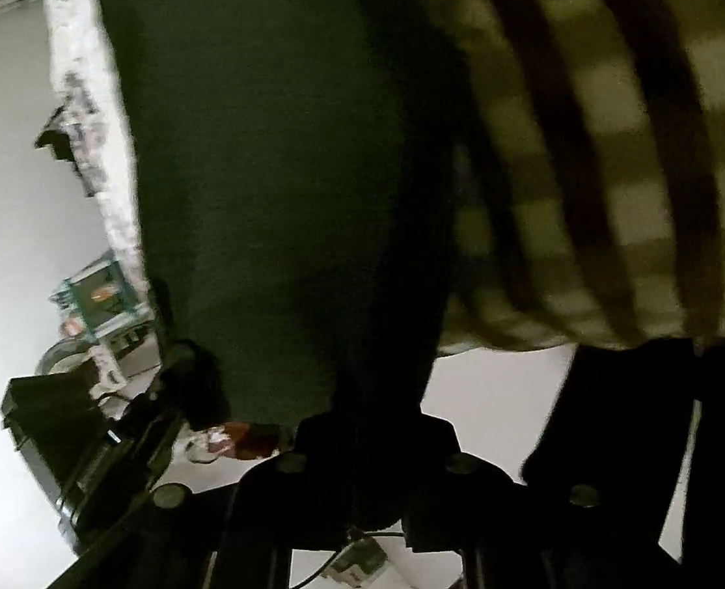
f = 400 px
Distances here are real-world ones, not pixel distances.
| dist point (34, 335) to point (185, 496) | 191.0cm |
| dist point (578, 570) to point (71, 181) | 209.6cm |
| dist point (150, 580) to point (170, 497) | 2.0cm |
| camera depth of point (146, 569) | 5.1cm |
